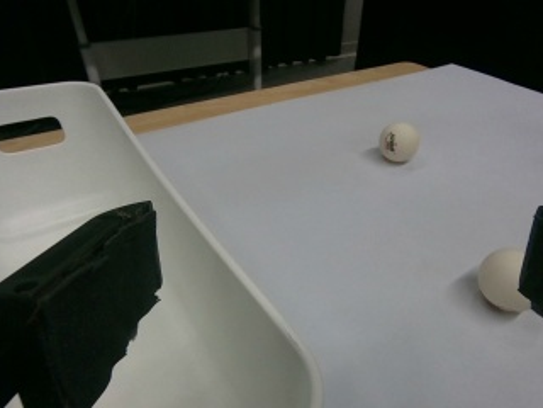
<question>In this picture, how far from the camera is the spot at pixel (319, 340), in cm?</question>
<answer>About 20.9 cm</answer>
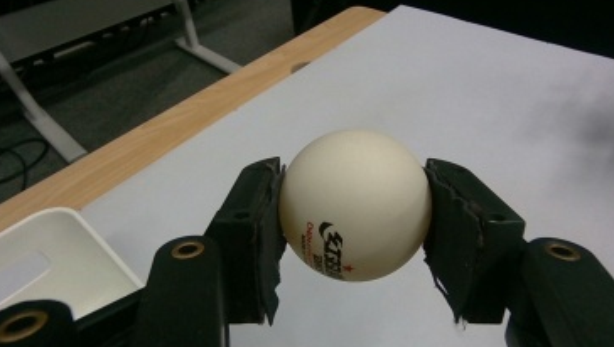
<question>In this picture, how far from the camera is the spot at pixel (43, 177), in cm?</question>
<answer>About 133.3 cm</answer>
